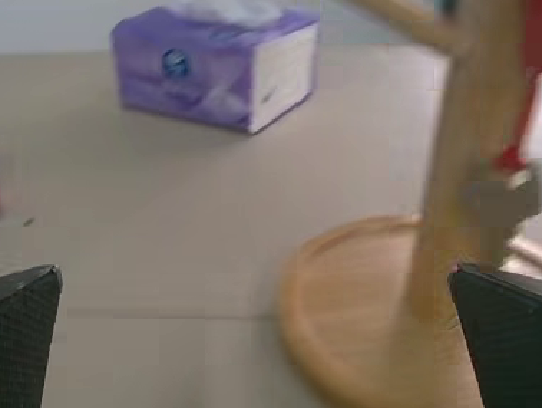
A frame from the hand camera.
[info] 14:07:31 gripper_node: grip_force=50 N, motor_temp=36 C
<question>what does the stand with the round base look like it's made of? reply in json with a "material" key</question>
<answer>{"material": "wood"}</answer>
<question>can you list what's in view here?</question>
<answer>there's a purple pack of tissues, a wooden stand with a round base, something red at the right edge, and two dark gripper fingers on a pale surface.</answer>
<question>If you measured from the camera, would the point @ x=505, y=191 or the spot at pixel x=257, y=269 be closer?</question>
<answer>The point @ x=505, y=191</answer>
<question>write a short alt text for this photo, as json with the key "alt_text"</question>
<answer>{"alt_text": "a blurry view of a round-based wooden stand and a purple tissue pack on a pale surface"}</answer>
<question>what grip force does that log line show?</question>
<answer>the log line shows a grip force of 50 N.</answer>
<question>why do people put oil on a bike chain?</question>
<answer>oil cuts down friction and helps keep the chain from wearing out or rusting.</answer>
